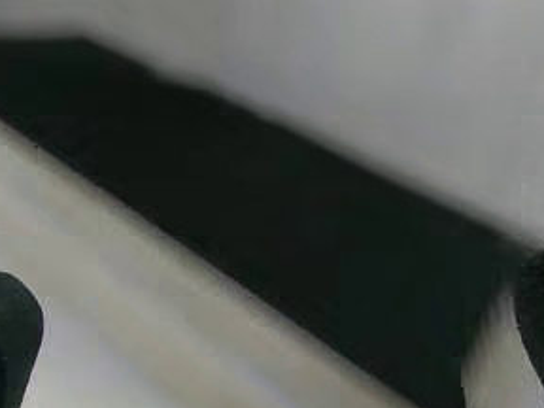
Query: Which lies at a shorter distance from the camera: the surface at x=229, y=67 or the surface at x=541, y=346? Reply in plain English.
Result: Looks like the surface at x=541, y=346.
Query: How far is the surface at x=229, y=67 away from the surface at x=541, y=346? Reply in plain English.
Result: Just about 81.9 cm.
Query: What's the distance from my viewpoint to the surface at x=399, y=99? Reply in plain English.
Result: 80.8 cm.
